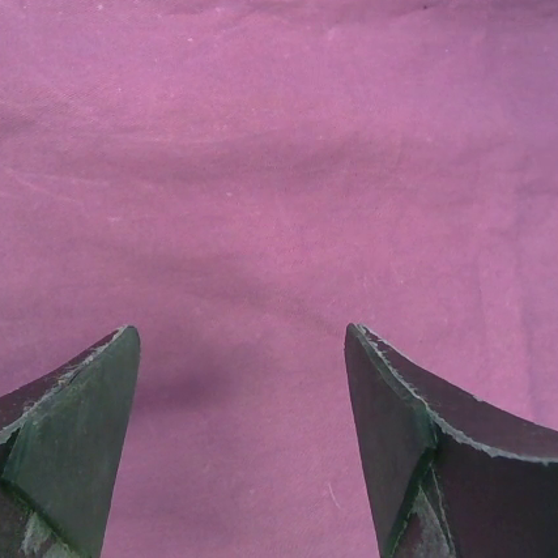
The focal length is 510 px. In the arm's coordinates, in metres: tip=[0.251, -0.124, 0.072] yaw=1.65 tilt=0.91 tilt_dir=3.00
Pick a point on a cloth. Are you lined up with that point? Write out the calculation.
Cloth: at (241, 143)
Spot straight below the gripper: (208, 314)
Offset right in the picture: about 0.013 m
Offset up in the picture: about 0.070 m
Picture right, in the arm's axes = (cos(yaw), sin(yaw)) = (cos(1.65), sin(1.65)) = (-0.079, 0.997)
Picture up, in the arm's axes = (-sin(yaw), cos(yaw)) = (-0.997, -0.079)
Move = offset right * picture right + offset up * picture up = 0.013 * (-0.079, 0.997) + 0.070 * (-0.997, -0.079) = (-0.071, 0.007) m
New position = tip + move = (0.251, -0.124) + (-0.071, 0.007) = (0.180, -0.117) m
Length of the move = sqrt((-0.071)^2 + 0.007^2) = 0.071 m
Lined up (within 0.02 m)? 0.071 >= 0.02, so no
